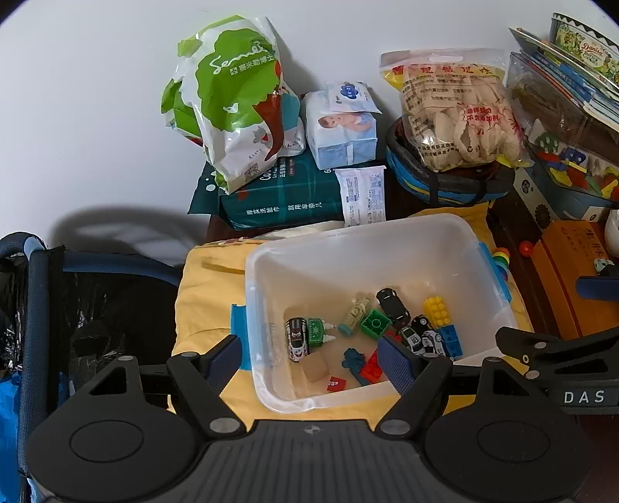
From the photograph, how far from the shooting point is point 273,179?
474mm

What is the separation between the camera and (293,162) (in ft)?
1.623

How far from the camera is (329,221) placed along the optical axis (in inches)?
19.54

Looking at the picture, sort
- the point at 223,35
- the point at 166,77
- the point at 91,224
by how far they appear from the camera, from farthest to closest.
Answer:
the point at 91,224
the point at 166,77
the point at 223,35

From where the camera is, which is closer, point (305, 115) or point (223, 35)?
point (223, 35)

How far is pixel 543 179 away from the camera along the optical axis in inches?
17.74

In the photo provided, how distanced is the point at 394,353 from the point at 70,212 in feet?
3.355

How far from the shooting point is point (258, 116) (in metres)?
0.389

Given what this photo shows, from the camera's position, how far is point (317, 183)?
0.465 metres

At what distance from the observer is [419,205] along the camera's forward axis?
0.521 meters

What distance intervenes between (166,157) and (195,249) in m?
0.289

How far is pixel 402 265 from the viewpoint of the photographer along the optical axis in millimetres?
401

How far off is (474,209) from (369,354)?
0.324 metres

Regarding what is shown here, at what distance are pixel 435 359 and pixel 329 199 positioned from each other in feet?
1.410

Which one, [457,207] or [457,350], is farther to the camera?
[457,207]

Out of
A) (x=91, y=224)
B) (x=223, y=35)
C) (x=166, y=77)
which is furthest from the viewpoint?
(x=91, y=224)

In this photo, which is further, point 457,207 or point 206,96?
point 457,207

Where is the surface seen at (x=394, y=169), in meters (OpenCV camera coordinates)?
(0.159, -0.199, 0.504)

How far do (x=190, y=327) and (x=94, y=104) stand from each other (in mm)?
554

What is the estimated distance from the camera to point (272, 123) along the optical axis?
0.407m

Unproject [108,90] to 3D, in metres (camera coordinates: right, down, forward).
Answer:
(-0.433, -0.398, 0.411)

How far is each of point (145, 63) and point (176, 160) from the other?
10.57 inches

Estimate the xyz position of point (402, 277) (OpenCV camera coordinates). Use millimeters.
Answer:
(142, 4, 425)
